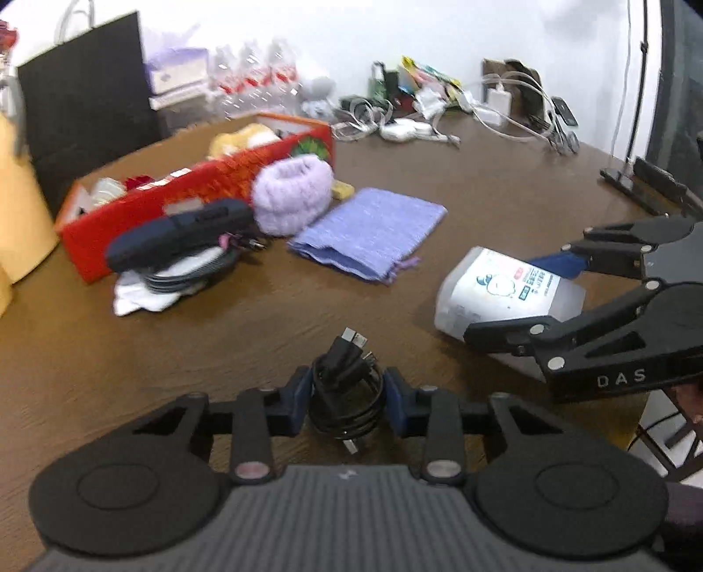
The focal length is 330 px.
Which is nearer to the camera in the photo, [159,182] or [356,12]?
[159,182]

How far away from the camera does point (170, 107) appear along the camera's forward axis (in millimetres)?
419

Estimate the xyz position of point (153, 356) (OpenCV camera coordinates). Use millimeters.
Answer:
(-137, 44, 197)

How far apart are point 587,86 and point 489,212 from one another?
144.4 cm

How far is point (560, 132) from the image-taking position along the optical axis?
0.58 meters

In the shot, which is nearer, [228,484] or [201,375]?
[228,484]

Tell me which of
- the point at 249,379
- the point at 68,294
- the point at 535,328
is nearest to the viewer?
the point at 535,328

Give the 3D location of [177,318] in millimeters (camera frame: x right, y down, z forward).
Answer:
(-130, 19, 225)

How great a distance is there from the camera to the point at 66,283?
271mm

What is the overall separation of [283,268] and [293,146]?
155mm

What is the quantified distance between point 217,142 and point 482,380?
46.7cm

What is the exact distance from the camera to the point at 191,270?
233mm

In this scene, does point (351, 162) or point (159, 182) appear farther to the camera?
point (351, 162)

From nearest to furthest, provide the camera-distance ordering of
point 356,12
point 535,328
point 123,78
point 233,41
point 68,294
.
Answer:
point 535,328
point 68,294
point 123,78
point 233,41
point 356,12

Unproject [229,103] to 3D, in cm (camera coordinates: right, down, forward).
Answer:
(-24.1, -38.4, 55.2)

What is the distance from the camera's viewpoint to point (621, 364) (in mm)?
86

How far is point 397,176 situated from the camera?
0.40 m

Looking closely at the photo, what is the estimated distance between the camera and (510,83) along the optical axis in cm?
94.8

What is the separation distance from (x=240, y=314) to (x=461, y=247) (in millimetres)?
191

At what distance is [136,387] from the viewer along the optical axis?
0.18 metres

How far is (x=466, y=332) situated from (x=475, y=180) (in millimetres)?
299

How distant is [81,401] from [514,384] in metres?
0.29

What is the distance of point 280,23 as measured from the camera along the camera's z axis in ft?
1.74
